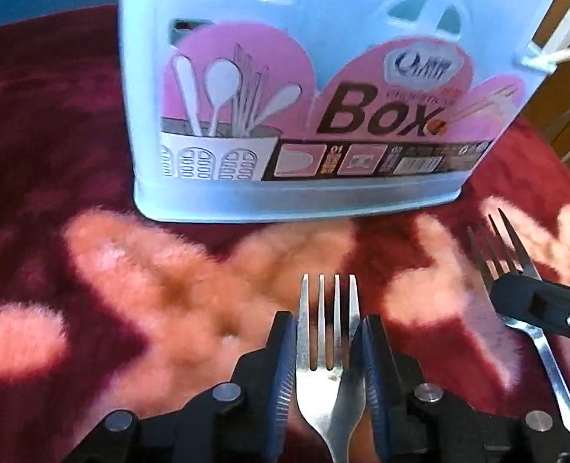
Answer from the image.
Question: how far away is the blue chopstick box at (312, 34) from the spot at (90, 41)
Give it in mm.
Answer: 241 millimetres

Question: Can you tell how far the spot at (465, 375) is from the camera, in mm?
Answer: 136 millimetres

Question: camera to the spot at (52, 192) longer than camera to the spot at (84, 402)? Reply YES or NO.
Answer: YES

